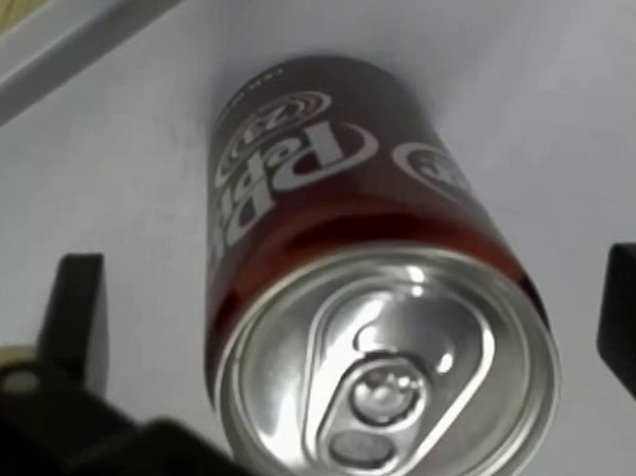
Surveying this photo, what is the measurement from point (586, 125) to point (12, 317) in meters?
0.163

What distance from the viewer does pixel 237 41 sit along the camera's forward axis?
0.760ft

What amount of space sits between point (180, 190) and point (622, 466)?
0.521 feet

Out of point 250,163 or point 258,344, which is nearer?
point 258,344

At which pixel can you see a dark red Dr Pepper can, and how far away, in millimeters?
(344, 181), 161 millimeters

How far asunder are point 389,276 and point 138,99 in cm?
11.4

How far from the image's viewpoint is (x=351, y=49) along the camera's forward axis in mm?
236

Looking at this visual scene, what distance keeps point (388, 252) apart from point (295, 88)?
3.07 inches

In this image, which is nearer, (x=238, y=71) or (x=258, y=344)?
(x=258, y=344)

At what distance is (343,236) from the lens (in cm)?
14.6

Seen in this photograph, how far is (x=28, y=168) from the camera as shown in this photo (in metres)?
0.240

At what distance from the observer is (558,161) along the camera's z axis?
0.834 ft

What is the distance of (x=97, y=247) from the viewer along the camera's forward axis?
0.826ft

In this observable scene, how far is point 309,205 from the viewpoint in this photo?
0.515 feet

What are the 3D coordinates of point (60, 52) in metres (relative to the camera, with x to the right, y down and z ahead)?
(-0.062, -0.045, 0.216)

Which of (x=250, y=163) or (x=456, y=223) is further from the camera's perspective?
(x=250, y=163)

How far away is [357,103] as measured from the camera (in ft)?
0.652

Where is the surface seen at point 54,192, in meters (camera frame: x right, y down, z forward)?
(-0.071, -0.012, 0.244)
